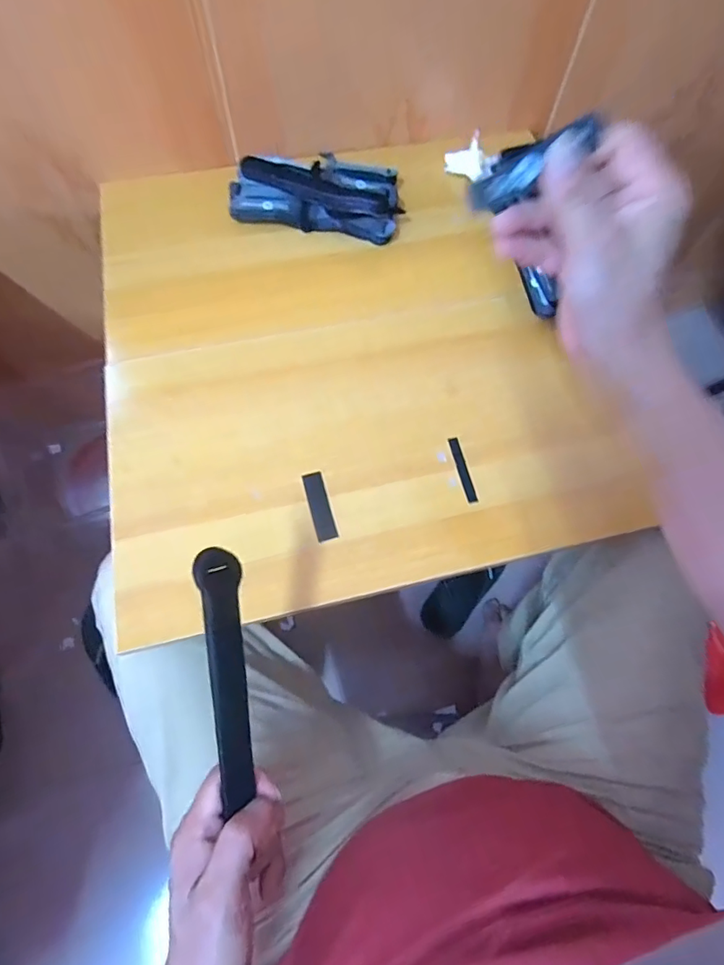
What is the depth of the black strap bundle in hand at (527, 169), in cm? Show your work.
Edges: (468, 196), (603, 131)
Physical span ~ 8.7 cm
Span in pixels = sqrt((603 - 468)**2 + (196 - 131)**2) = 150 px
Focal length ~ 480 px
Distance = focal length * physical span / span in pixels = 480 * 8.7 / 150 = 27.8 cm
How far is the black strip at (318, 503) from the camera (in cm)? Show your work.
Edges: (310, 473), (329, 541)
Physical span ~ 6.7 cm
Span in pixels = sqrt((329 - 310)**2 + (541 - 473)**2) = 71 px
Distance = focal length * physical span / span in pixels = 480 * 6.7 / 71 = 45.3 cm
